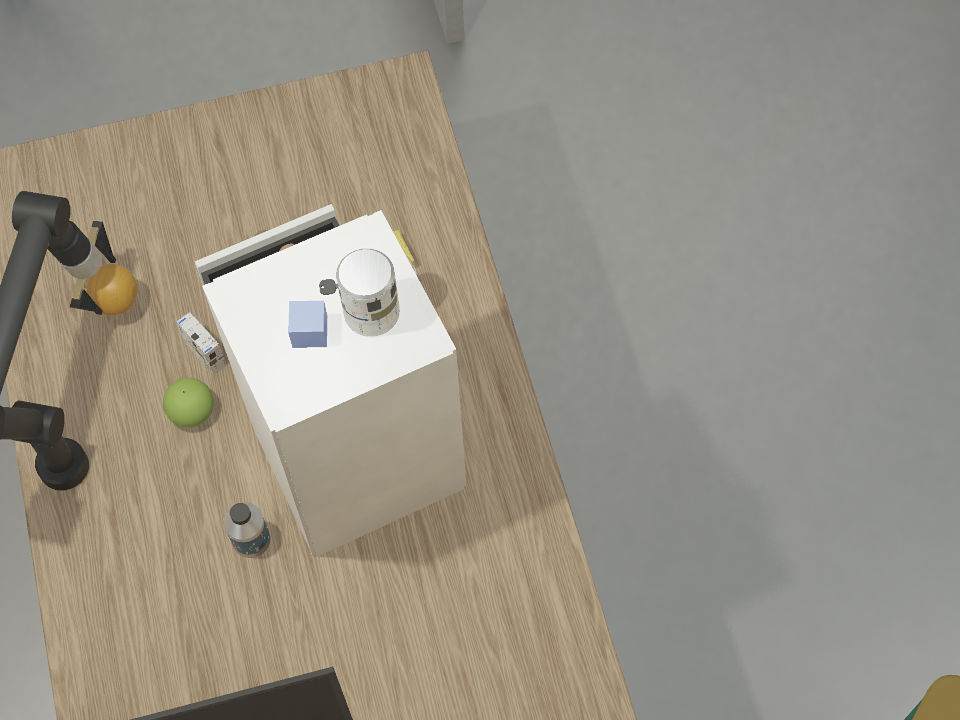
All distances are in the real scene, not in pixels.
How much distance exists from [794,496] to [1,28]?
82.73 inches

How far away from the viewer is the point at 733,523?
322.5 cm

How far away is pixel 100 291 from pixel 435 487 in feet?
2.051

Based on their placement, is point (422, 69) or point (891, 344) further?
point (891, 344)

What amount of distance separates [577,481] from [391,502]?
87.5cm

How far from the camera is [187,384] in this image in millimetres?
2563

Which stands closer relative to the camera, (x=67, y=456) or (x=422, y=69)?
(x=67, y=456)

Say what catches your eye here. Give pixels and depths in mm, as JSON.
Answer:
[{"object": "can", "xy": [368, 292], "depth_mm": 2040}, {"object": "box", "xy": [201, 343], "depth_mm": 2586}]

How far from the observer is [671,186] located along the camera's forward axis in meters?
3.571

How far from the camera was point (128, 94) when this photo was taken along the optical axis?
3.709 m

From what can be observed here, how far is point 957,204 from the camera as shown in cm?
353.6

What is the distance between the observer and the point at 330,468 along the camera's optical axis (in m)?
2.252

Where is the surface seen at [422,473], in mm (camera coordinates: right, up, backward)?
(-85, -168, -2420)

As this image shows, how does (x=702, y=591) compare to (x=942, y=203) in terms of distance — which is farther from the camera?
(x=942, y=203)

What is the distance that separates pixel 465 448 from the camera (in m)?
2.583

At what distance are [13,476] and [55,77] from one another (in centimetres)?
98.3

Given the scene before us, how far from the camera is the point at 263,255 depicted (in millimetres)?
2513

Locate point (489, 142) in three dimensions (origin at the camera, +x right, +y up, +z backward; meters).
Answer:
(0.021, 0.484, -3.632)
